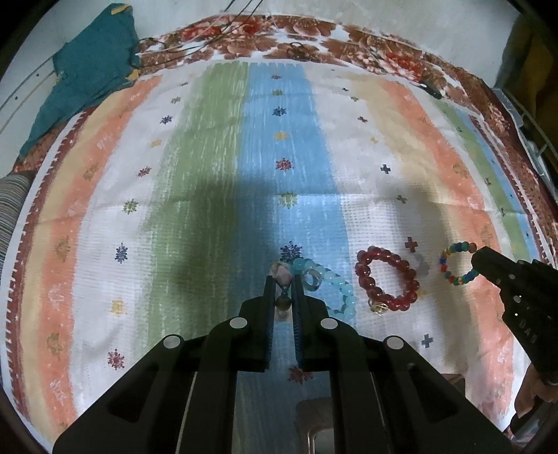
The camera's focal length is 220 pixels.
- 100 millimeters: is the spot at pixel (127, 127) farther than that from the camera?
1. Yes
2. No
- 1. Yes
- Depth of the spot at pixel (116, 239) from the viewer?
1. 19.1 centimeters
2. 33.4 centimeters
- 1. 19.1 centimeters
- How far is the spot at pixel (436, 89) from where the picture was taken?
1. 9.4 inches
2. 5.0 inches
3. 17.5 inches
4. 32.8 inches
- 3. 17.5 inches
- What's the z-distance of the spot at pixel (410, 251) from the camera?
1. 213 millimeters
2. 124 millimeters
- 1. 213 millimeters
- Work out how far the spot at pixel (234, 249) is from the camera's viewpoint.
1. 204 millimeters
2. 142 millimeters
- 1. 204 millimeters
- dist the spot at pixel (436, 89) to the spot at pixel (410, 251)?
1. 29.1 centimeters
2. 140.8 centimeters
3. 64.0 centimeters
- 3. 64.0 centimeters
